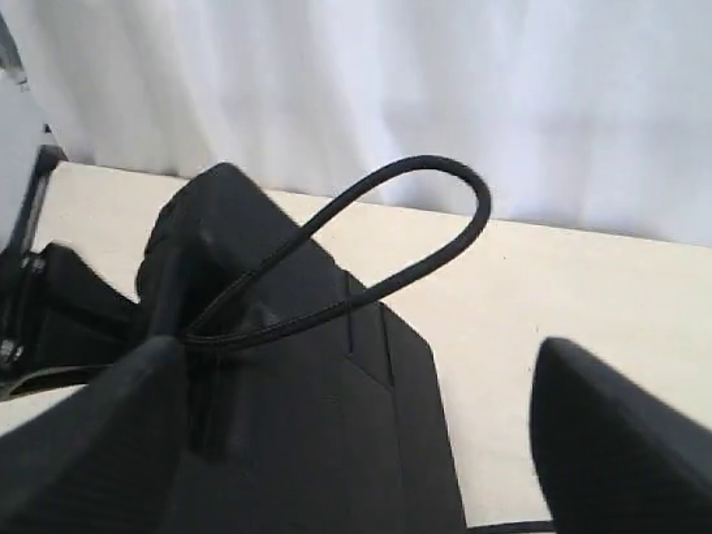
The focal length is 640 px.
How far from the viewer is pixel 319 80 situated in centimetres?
61.8

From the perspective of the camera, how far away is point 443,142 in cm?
61.6

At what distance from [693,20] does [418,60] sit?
0.21 meters

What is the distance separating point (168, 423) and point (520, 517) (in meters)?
0.35

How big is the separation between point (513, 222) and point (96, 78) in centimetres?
50.4

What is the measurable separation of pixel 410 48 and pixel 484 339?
0.852 feet

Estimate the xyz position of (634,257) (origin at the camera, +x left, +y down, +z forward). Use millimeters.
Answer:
(-251, -9, 590)

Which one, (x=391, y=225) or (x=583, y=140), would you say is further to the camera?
(x=391, y=225)

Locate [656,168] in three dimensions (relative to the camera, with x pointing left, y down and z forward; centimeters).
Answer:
(-25.5, -8.4, 55.1)

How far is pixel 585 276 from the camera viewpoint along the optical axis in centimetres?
57.6

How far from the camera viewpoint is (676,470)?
75 mm

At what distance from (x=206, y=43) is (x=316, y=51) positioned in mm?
125

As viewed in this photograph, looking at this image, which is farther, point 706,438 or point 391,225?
point 391,225

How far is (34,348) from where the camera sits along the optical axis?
0.24m

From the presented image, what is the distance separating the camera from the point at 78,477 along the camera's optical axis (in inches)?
2.99

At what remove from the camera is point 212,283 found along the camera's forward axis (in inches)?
9.95

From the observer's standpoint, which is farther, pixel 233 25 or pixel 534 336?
pixel 233 25

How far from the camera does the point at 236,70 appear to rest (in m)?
0.65

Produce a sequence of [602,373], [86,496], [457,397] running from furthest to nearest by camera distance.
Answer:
[457,397] → [602,373] → [86,496]

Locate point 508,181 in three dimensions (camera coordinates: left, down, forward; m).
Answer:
(-0.146, -0.082, 0.617)

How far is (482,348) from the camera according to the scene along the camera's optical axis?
521 millimetres

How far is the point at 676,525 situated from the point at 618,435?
0.02m

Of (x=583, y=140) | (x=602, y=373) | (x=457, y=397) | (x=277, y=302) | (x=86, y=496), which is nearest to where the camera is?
(x=86, y=496)
